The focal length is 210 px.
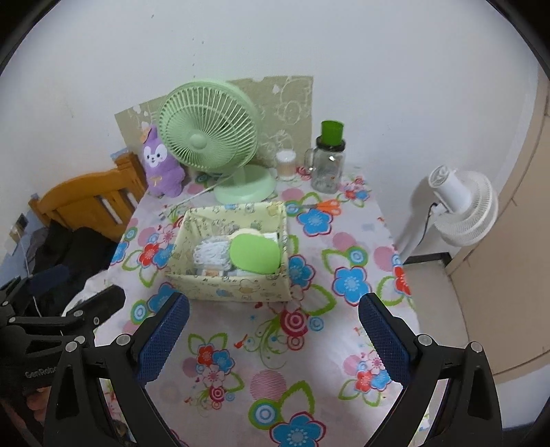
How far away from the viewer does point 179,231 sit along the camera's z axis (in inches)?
14.29

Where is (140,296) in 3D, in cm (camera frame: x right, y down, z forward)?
(-29.0, 13.4, 38.3)

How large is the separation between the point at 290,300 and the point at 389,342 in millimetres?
287

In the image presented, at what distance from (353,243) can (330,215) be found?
0.093 m

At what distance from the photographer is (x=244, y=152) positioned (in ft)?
1.271

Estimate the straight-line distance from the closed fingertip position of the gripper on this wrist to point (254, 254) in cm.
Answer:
24.4

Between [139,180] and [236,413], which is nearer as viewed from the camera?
[236,413]

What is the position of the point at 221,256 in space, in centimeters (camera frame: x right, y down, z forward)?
(-9.3, 3.9, 37.2)

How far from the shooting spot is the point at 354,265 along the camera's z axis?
404mm

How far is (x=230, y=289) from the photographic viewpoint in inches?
12.47

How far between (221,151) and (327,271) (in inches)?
12.11

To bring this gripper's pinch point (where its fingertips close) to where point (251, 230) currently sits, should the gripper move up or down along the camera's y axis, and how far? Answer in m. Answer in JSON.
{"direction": "up", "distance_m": 0.046}

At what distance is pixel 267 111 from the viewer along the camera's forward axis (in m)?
0.504

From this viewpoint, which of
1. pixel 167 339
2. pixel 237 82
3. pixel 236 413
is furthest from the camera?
pixel 237 82

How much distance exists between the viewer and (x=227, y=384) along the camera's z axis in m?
0.277

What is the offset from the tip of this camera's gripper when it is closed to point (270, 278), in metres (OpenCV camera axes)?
(-0.006, 0.024, 0.163)

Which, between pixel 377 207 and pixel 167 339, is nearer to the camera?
pixel 167 339

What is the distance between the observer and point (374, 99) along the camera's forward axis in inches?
17.91

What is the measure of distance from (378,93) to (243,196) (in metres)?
0.482

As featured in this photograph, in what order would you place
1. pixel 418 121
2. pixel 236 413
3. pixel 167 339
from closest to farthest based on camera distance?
pixel 167 339
pixel 236 413
pixel 418 121

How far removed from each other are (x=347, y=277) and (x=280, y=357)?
0.194 meters

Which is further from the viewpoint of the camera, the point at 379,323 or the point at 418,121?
the point at 418,121

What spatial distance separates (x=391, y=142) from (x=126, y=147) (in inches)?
34.34

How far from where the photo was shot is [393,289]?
36.0 cm

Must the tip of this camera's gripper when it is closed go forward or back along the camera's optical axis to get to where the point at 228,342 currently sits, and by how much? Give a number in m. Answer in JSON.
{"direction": "forward", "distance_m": 0.194}

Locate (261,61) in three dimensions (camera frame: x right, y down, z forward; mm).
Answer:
(-30, -429, 390)

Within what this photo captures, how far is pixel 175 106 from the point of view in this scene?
0.979 feet
